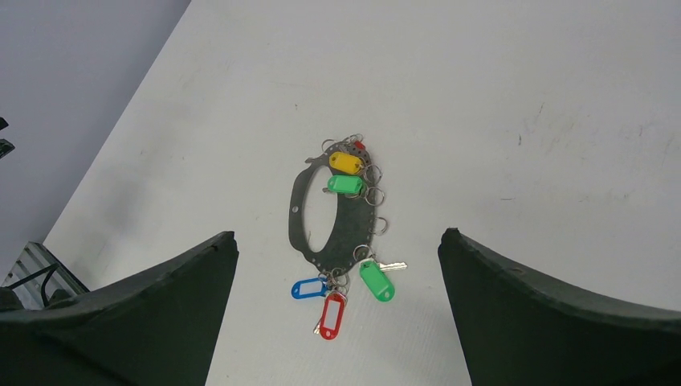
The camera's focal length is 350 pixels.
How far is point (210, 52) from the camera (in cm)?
71.3
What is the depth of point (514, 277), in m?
0.09
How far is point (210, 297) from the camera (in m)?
0.12
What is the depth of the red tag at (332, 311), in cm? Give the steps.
Actual size ≈ 5.1 cm
Opposite edges: (326, 339), (337, 292)
Apparent size = √((337 − 326)² + (339 − 292)²) = 48 px
Distance = focal length × actual size / apparent size = 350 × 5.1 / 48 = 37.2 cm
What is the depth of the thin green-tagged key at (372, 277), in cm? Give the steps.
Actual size ≈ 5.1 cm
Opposite edges: (361, 262), (390, 299)
Apparent size = √((390 − 361)² + (299 − 262)²) = 47 px
Distance = focal length × actual size / apparent size = 350 × 5.1 / 47 = 38.0 cm
